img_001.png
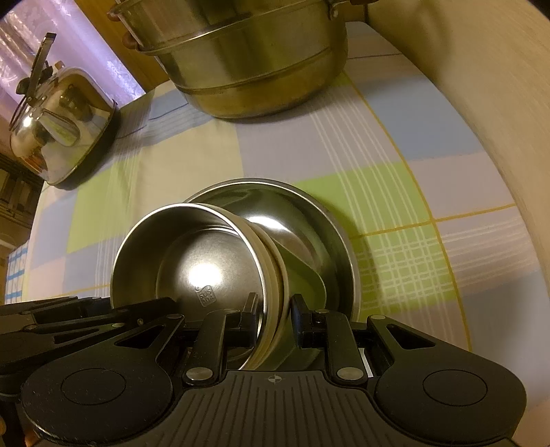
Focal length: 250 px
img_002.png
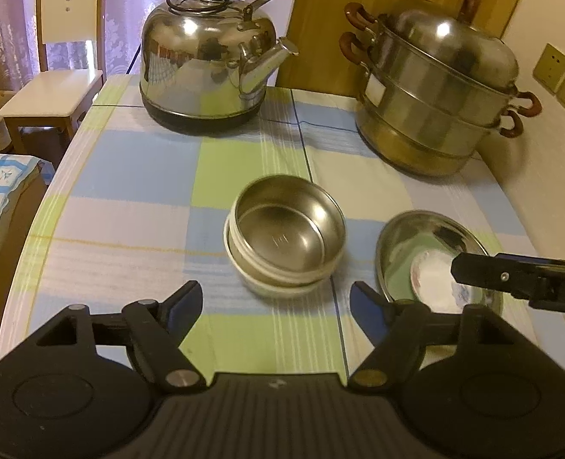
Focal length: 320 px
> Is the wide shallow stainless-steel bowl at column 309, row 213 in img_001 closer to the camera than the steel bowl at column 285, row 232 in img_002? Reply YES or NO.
YES
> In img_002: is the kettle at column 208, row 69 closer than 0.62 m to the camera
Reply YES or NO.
YES
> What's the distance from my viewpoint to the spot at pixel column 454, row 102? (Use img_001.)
about 0.247 m
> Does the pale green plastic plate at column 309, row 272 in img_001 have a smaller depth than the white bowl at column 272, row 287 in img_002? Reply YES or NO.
YES
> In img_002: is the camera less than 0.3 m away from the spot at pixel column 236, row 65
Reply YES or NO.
NO
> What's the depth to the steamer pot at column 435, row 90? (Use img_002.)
about 0.403 m
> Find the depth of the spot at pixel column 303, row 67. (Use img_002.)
about 0.602 m
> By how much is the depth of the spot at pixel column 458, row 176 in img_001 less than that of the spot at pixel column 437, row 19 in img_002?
0.139 m
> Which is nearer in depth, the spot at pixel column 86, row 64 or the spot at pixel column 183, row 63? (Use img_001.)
the spot at pixel column 183, row 63
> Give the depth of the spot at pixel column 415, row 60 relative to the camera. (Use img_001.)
about 0.289 m
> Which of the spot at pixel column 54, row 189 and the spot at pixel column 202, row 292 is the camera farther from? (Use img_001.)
the spot at pixel column 54, row 189
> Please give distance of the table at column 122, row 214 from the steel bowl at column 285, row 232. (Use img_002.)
about 0.207 m
